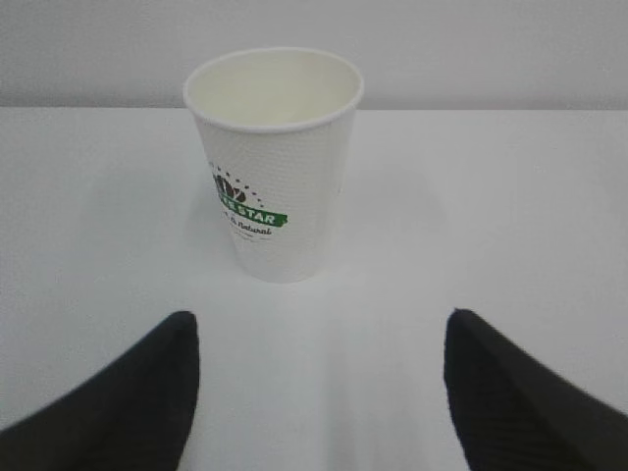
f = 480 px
Which of the surface at (251,231) or the paper cup at (274,163) is the shorter distance from the camera? -> The paper cup at (274,163).
Which of the surface at (26,240) or the surface at (589,450) is the shorter distance from the camera? -> The surface at (589,450).
Which of the surface at (106,134) or the surface at (424,205) is the shorter distance from the camera? -> The surface at (424,205).
Which of the surface at (219,376) or the surface at (350,38) is the shorter distance from the camera? -> The surface at (219,376).
Estimate how far the paper cup at (274,163) lies from the surface at (219,376) in the physical scene. Spell it out. -> Four inches.
